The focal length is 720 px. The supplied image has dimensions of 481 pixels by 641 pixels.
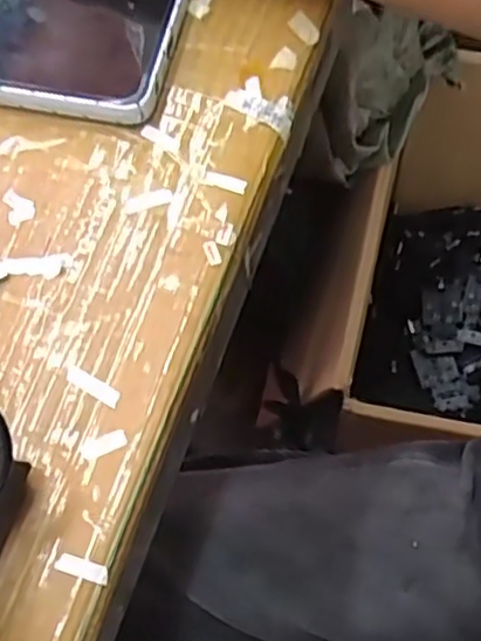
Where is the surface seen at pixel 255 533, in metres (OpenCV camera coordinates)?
(0.010, 0.138, 0.447)

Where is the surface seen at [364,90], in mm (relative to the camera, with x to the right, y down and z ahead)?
(121, -218, 739)

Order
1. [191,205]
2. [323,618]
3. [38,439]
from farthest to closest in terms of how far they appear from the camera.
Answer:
[323,618] → [191,205] → [38,439]

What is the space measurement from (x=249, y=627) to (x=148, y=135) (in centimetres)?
30.1

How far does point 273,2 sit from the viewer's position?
1.161 feet

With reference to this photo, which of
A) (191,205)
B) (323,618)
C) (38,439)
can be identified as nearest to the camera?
(38,439)

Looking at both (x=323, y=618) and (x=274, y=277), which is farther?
(x=274, y=277)

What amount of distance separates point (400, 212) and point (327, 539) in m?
0.712

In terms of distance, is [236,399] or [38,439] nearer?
[38,439]

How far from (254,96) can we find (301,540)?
0.864 ft

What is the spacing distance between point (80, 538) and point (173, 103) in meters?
0.190

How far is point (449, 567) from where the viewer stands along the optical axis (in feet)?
1.378

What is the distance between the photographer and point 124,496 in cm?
25.8

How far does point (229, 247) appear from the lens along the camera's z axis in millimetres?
302

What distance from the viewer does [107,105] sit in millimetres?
318

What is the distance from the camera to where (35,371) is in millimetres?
279

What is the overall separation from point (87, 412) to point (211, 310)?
0.064 m

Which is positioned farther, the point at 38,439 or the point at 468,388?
the point at 468,388

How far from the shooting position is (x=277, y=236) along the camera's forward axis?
846mm

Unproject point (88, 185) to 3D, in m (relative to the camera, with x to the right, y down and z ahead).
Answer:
(-0.063, -0.055, 0.314)

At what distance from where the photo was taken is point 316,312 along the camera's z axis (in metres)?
0.883

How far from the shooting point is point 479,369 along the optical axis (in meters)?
0.900

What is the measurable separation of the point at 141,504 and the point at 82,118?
0.171 meters
